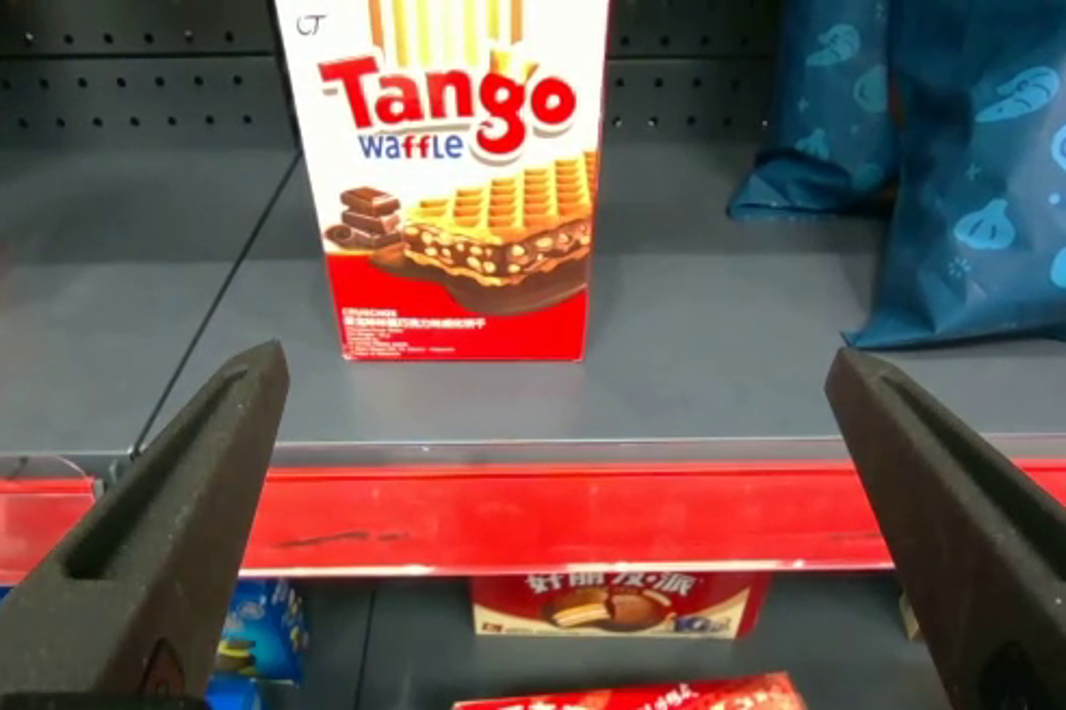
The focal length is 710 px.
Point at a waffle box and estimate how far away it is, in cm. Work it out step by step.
Location: (451, 176)
Opposite edges: (310, 180), (596, 180)
Size in the image = 596 - 310 = 286 px
True size ≈ 10.5 cm
Distance from the camera = focal length · true size / size in the image = 710 · 10.5 / 286 = 26.1 cm
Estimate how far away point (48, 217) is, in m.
0.407
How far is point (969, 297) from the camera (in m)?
0.277
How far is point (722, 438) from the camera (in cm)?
26.3
